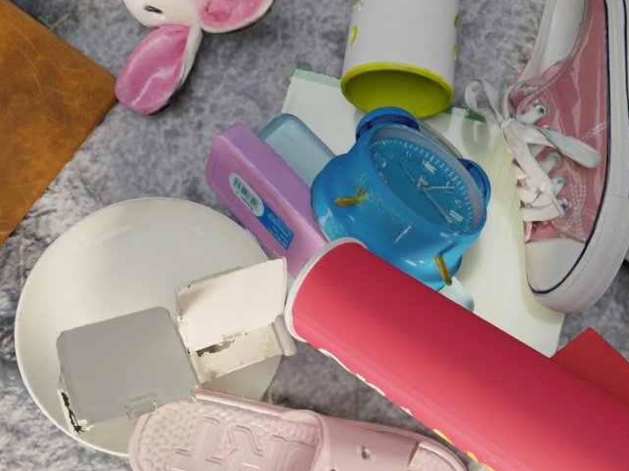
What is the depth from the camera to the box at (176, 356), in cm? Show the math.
Opposite edges: (59, 390), (283, 305)
Actual size across the view: about 14.4 cm
Size in pixels = sqrt((283 - 59)^2 + (390 - 305)^2) = 240 px
Focal length: about 900 px
Depth = focal length * actual size / size in pixels = 900 * 14.4 / 240 = 54.0 cm
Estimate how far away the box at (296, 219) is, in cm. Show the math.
Opposite edges: (207, 164), (485, 220)
Actual size across the view: about 20.4 cm
Size in pixels = sqrt((485 - 207)^2 + (220 - 164)^2) = 284 px
Depth = focal length * actual size / size in pixels = 900 * 20.4 / 284 = 64.6 cm
